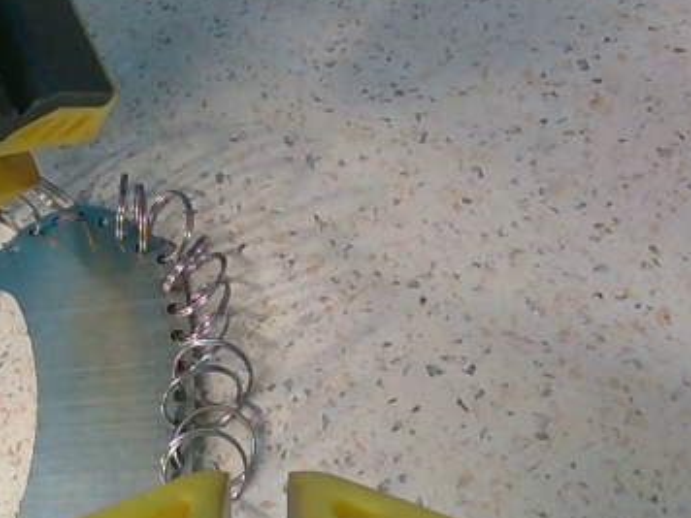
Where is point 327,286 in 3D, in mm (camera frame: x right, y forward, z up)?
(-6, 231, -8)

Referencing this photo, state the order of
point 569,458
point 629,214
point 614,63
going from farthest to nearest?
point 614,63, point 629,214, point 569,458

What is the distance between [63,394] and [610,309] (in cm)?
16.1

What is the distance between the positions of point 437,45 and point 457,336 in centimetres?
10.7

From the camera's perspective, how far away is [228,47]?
0.283 m

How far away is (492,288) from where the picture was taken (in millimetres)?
223

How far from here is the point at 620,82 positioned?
0.248 meters

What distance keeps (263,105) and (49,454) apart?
13.6 centimetres

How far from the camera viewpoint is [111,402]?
0.733ft

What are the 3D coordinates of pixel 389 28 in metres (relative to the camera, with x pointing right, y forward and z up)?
(0.015, 0.275, 0.083)

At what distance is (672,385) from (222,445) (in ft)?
0.389

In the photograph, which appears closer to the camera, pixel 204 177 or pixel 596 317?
pixel 596 317

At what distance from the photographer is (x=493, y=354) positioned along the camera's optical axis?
0.703 feet

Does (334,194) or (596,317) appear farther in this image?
(334,194)

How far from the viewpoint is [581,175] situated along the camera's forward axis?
23.5cm

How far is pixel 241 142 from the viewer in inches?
10.30

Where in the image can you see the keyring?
(214, 418)

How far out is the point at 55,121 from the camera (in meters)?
0.160
